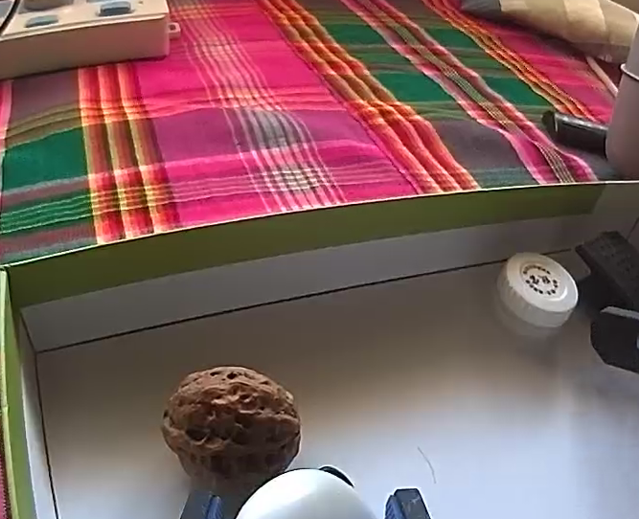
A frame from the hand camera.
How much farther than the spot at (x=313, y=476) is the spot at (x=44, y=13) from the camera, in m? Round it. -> Approximately 0.18 m
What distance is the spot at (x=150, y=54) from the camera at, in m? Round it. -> Approximately 0.31 m
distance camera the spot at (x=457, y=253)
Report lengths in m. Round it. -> Approximately 0.20 m
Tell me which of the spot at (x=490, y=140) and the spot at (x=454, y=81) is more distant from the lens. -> The spot at (x=454, y=81)
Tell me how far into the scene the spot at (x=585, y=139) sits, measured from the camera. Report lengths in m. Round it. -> Approximately 0.30 m
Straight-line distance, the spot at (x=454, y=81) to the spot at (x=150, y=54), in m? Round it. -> Approximately 0.17 m
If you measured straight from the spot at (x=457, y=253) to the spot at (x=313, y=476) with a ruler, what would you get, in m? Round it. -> Approximately 0.11 m
